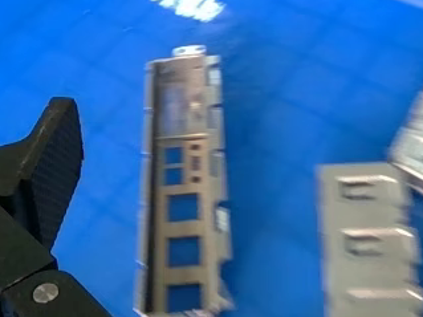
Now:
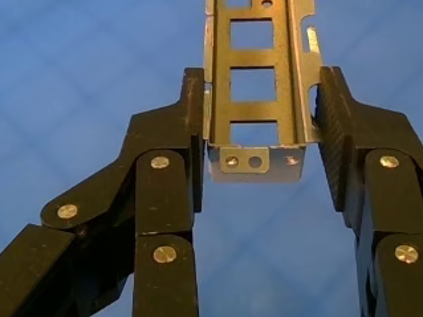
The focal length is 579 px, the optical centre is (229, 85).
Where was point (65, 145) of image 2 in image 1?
out of view
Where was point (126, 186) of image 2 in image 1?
on the gripper
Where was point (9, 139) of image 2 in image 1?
out of view
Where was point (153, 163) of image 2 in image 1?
on the gripper
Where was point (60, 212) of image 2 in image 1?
on the gripper
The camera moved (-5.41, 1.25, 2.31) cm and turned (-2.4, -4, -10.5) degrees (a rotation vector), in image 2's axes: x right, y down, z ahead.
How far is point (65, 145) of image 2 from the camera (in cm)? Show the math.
Same point in image 1: out of view, so can't triangulate
Estimated depth ≈ 26.5 cm
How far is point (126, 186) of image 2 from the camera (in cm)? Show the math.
Same point in image 1: it moves with the camera, so can't triangulate
Estimated depth ≈ 11.9 cm
